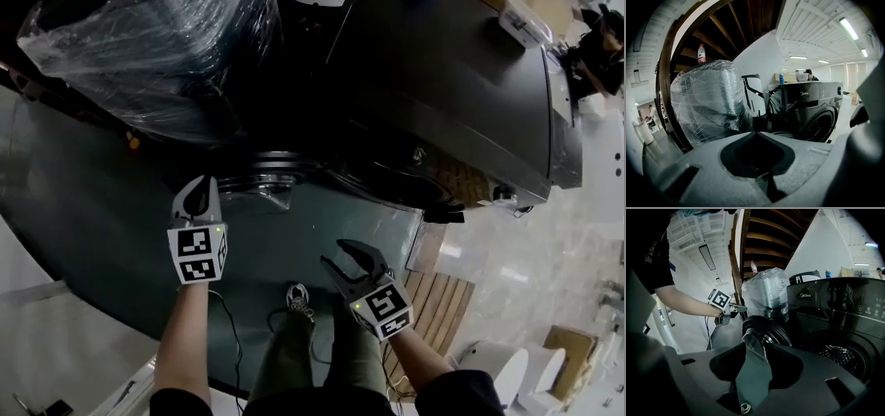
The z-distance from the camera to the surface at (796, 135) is 0.3 m.
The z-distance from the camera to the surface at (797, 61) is 3.6 m.
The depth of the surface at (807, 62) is 3.4 m.
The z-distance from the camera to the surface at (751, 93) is 1.1 m.
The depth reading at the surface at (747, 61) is 1.4 m.
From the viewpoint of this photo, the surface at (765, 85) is 1.6 m away.
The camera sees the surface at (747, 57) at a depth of 1.4 m.
